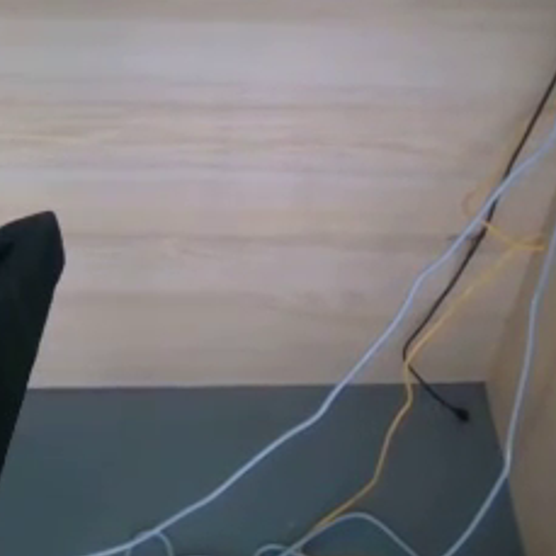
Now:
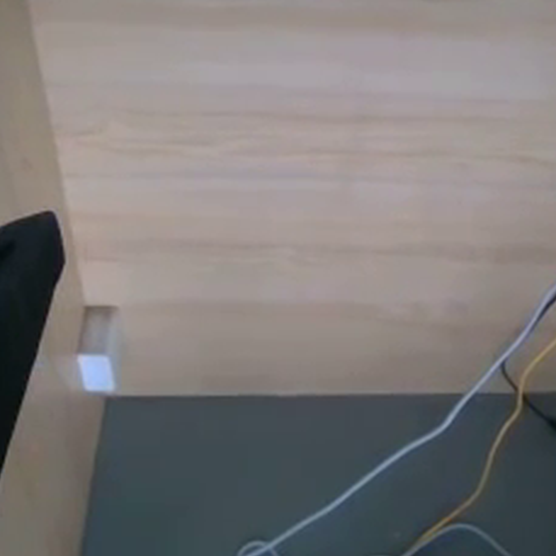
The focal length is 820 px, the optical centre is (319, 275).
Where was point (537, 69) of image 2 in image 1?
[395, 56]
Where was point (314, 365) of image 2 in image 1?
[216, 355]
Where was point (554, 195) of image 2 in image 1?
[432, 183]
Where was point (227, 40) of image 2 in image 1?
[80, 28]
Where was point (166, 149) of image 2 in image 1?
[35, 138]
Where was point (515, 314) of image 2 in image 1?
[411, 304]
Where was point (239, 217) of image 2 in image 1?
[118, 206]
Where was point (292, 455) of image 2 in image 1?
[193, 444]
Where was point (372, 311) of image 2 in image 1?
[266, 301]
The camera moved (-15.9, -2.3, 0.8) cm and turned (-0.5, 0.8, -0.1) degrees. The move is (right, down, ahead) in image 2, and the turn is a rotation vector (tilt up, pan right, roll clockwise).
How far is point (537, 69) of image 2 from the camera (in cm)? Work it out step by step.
Same point in image 1: (395, 56)
Lens distortion: small
Corrected for the turn = (395, 56) rotated by (0.5, -0.8, 0.1) degrees = (384, 49)
Shift in x = 384 - 537 = -153 px
Pixels from centre = 384 - 319 = 65 px
Depth = (focal length * move right - pixels from centre * move ahead) / shift = (820 * (-15.9) - 65 * 0.8) / (-153) = (-13038 - 52) / (-153) = -13090 / (-153) = 85.6 cm
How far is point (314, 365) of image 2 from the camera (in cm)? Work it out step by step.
Same point in image 1: (216, 355)
Lens distortion: small
Corrected for the turn = (216, 355) rotated by (0.5, -0.8, 0.1) degrees = (204, 348)
Shift in x = 204 - 314 = -110 px
Pixels from centre = 204 - 319 = -115 px
Depth = (focal length * move right - pixels from centre * move ahead) / shift = (820 * (-15.9) - (-115) * 0.8) / (-110) = (-13038 - (-92)) / (-110) = -12946 / (-110) = 117.7 cm
